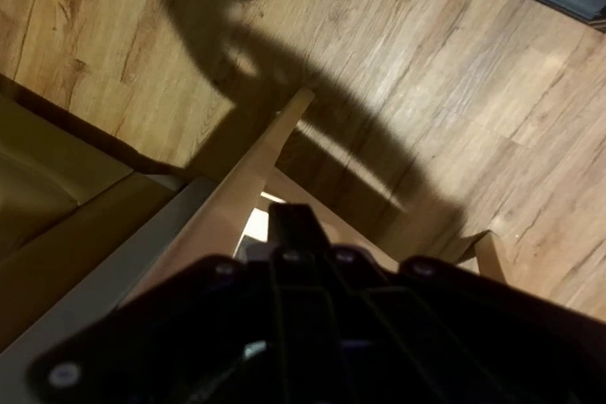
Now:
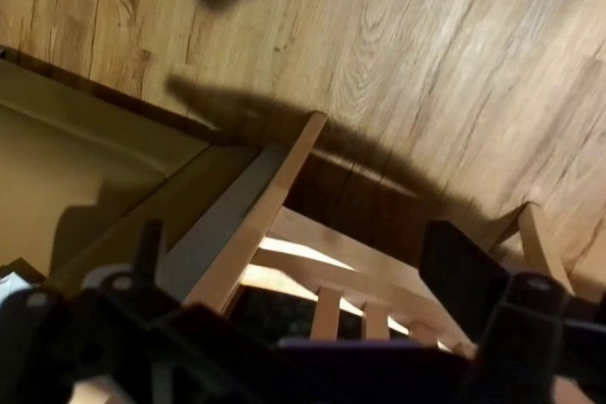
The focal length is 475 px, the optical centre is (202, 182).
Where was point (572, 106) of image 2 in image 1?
[486, 182]
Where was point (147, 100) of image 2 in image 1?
[74, 113]
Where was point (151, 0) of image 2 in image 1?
[92, 9]
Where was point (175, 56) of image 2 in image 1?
[111, 71]
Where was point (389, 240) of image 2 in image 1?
hidden
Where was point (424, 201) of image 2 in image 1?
hidden
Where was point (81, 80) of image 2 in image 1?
[5, 81]
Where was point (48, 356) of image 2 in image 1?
on the gripper
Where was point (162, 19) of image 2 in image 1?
[101, 31]
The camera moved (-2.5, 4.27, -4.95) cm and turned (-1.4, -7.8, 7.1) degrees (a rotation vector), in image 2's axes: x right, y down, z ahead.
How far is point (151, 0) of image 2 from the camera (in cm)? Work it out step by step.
In image 1: (92, 9)
Lens distortion: small
Without the rotation = (92, 9) rotated by (1.4, 7.8, -7.1) degrees = (137, 11)
Shift in x = 137 − 151 = -14 px
Pixels from centre = 137 − 202 = -65 px
Depth = (focal length × move right − pixels from centre × move ahead) ÷ shift = (475 × (-2.5) − (-65) × (-4.95)) ÷ (-14) = (-1187.5 − 321.75) ÷ (-14) = -1509.25 ÷ (-14) = 107.8 cm
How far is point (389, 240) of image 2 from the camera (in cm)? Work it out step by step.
In image 1: hidden, so can't triangulate
Estimated depth ≈ 106.9 cm
